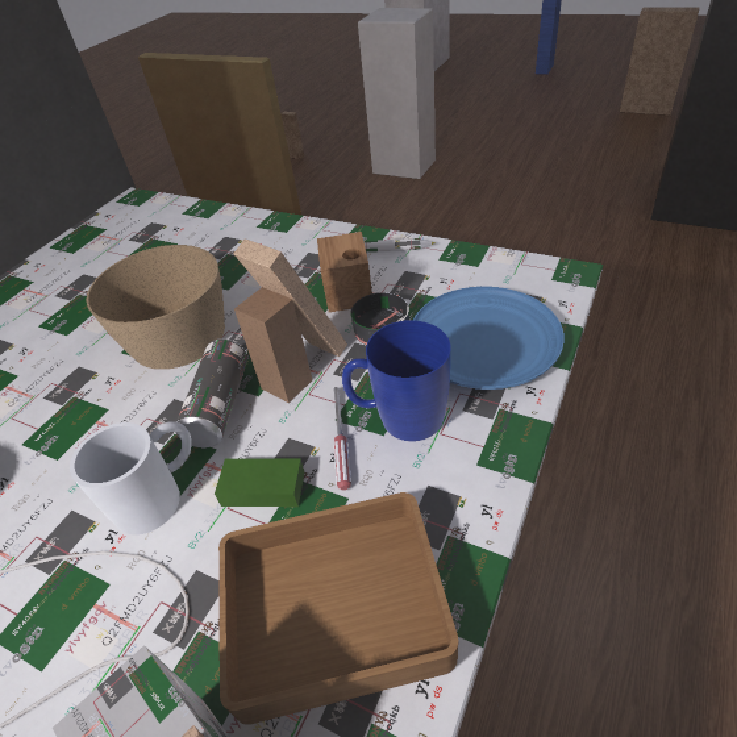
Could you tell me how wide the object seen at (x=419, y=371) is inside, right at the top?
8.3cm
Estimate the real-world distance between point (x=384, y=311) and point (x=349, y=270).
7.5cm
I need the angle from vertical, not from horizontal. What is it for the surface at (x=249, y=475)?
90 deg
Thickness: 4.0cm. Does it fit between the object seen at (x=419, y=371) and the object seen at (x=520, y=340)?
no
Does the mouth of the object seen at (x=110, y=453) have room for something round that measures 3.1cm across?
yes
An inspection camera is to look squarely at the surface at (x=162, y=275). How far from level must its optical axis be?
11 deg
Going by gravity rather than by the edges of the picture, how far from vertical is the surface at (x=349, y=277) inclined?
0 deg
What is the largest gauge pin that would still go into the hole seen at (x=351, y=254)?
2.6cm
